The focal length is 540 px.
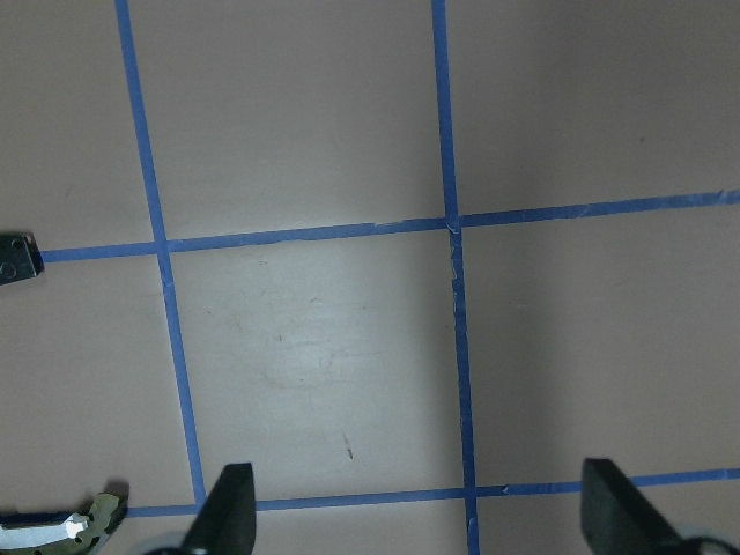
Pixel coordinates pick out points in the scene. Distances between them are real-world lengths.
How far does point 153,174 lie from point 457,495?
382 mm

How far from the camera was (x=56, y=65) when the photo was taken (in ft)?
1.339

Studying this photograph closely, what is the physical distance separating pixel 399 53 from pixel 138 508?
0.462 metres

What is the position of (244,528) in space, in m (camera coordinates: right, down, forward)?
(-0.033, 0.061, 0.131)

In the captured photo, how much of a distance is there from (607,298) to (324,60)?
11.57 inches

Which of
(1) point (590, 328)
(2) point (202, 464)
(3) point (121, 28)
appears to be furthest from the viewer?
(2) point (202, 464)

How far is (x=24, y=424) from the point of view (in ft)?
1.597

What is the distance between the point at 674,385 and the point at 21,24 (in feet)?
1.959

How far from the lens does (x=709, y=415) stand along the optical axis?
473 mm

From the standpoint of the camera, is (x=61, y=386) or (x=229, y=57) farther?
(x=61, y=386)

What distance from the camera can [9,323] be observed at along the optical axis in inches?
18.28

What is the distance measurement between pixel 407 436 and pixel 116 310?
0.900 ft

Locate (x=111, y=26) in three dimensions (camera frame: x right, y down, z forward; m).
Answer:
(-0.199, -0.188, 0.400)

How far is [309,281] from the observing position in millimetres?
448

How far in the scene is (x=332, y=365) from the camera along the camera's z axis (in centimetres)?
46.7

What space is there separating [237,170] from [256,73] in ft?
0.244

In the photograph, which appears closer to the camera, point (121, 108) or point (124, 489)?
point (121, 108)

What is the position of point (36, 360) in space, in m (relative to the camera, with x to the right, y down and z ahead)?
(-0.300, 0.071, 0.472)

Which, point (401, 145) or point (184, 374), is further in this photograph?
point (184, 374)

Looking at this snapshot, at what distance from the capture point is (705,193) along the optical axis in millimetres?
421

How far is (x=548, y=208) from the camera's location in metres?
0.428

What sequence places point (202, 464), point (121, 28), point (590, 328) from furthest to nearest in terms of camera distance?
point (202, 464) → point (590, 328) → point (121, 28)

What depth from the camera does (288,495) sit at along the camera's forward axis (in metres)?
0.499
